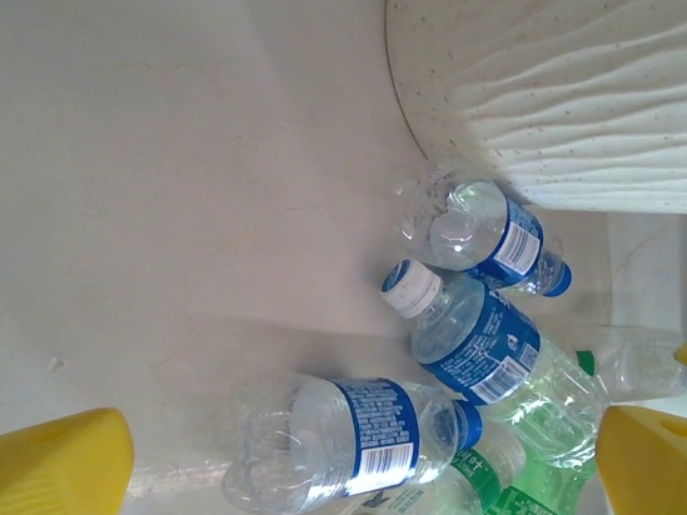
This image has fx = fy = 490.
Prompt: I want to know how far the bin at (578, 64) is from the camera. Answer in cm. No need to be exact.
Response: Looks like 20 cm.

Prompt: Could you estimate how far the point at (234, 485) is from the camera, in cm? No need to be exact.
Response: 22 cm from the camera.

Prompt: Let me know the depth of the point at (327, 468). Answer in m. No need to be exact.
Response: Around 0.21 m.

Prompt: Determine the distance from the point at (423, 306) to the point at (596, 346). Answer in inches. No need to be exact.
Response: Somewhere around 7 in.

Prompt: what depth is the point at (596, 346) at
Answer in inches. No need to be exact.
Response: It's about 15 in away.

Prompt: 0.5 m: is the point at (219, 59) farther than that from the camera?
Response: no

